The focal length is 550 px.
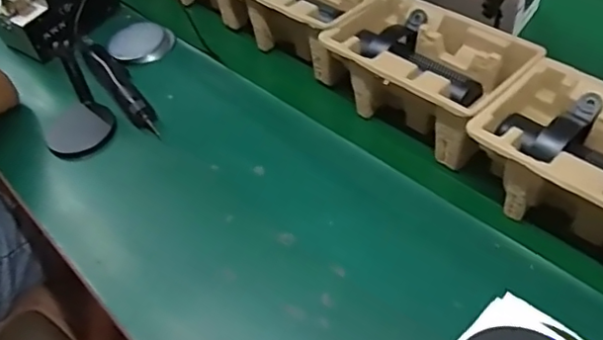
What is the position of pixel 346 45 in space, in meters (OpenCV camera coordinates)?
(0.055, -0.153, 0.685)

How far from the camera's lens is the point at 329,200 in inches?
25.58

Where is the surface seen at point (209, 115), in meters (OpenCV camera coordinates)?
(-0.129, -0.077, 0.763)

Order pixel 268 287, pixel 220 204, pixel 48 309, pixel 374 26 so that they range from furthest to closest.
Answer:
pixel 48 309, pixel 374 26, pixel 220 204, pixel 268 287

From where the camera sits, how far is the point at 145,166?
719 millimetres

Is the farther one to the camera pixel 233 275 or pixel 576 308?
pixel 233 275

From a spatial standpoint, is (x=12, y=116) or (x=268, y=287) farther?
(x=12, y=116)

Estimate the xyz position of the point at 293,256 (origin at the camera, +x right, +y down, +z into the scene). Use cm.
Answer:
(-1.0, 9.5, 61.6)

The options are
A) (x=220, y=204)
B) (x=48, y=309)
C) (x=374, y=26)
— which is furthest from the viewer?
(x=48, y=309)

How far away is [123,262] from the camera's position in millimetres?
615

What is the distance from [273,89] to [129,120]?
24.9cm

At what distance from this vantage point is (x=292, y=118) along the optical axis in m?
0.72

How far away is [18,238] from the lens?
35.08 inches

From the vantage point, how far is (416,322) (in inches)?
21.47

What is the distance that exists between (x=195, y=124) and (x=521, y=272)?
0.44 metres

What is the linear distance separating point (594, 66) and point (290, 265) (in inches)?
30.71

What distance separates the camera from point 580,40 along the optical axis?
1.06 m

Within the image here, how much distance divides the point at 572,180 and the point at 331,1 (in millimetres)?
432

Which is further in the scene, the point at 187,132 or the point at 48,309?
the point at 48,309

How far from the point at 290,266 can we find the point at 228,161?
17.5 cm

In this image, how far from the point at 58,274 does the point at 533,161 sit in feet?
2.93

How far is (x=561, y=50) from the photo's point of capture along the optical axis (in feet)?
3.54

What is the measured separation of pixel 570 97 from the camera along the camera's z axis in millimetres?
602
